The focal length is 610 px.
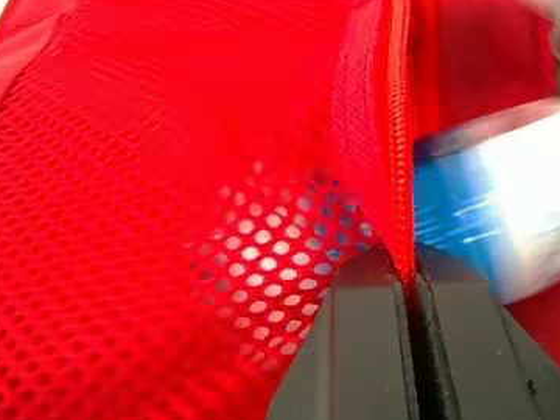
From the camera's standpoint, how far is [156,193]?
5.22 inches

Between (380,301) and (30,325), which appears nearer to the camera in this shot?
(380,301)

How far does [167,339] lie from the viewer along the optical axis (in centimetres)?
11.0

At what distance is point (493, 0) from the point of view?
0.590 feet

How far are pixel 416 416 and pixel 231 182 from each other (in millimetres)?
76

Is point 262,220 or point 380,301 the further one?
point 262,220

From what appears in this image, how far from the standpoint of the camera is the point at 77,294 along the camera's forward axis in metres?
0.120

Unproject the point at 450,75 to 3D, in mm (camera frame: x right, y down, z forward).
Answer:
(46, -37, 162)

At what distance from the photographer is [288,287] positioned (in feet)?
0.365

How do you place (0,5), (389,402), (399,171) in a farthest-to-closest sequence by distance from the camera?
(0,5), (399,171), (389,402)

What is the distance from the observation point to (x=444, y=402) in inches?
2.41

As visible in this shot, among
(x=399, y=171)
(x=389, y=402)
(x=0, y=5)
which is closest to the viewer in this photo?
(x=389, y=402)

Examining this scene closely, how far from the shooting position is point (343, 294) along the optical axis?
0.243 feet

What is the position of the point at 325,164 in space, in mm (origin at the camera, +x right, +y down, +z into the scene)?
(10, -9, 124)

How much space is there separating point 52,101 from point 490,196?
115 mm

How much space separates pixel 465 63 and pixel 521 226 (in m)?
0.075

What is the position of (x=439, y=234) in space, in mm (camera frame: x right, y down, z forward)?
(28, 4, 106)

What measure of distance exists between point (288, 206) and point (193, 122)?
38 millimetres

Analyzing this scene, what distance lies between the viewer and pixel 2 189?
14.7cm

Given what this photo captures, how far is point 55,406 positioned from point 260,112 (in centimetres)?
7.3

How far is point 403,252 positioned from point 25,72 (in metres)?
0.134

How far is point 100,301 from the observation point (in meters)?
0.118

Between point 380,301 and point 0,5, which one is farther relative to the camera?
point 0,5
